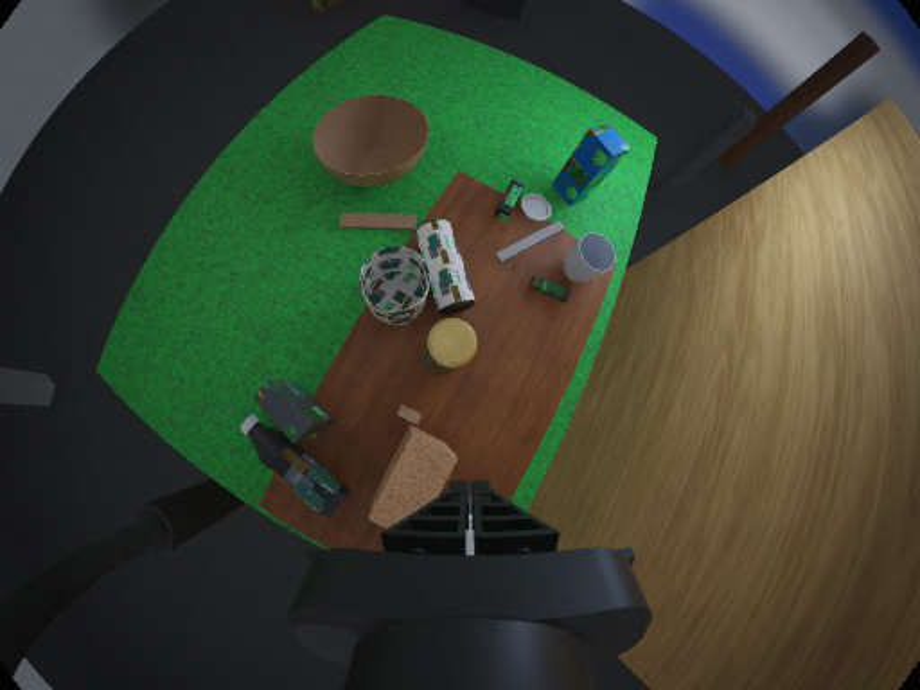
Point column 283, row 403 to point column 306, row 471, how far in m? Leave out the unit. 0.115
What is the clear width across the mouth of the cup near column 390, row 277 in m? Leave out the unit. 0.085
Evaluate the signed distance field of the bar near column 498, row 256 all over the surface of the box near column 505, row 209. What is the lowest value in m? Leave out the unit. 0.042
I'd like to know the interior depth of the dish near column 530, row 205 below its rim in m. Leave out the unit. 0.008
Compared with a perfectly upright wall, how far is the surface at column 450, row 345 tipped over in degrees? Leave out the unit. 90
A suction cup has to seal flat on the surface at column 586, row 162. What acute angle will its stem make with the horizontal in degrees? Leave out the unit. 0
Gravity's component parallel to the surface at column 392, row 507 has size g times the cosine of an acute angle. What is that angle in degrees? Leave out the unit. 90
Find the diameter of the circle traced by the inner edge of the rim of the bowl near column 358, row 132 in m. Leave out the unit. 0.176
